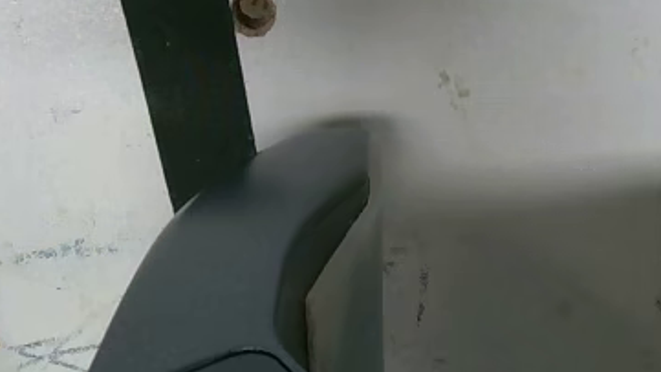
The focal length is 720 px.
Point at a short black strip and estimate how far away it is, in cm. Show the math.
Location: (187, 74)
Edges: (143, 91), (243, 74)
Size in the image = √((243 - 143)² + (91 - 74)²) = 101 px
Physical size ≈ 2.0 cm
Depth = focal length · physical size / size in the image = 720 · 2.0 / 101 = 14.3 cm
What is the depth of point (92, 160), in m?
0.15
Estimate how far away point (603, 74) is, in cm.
14.8
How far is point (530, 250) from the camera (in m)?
0.17
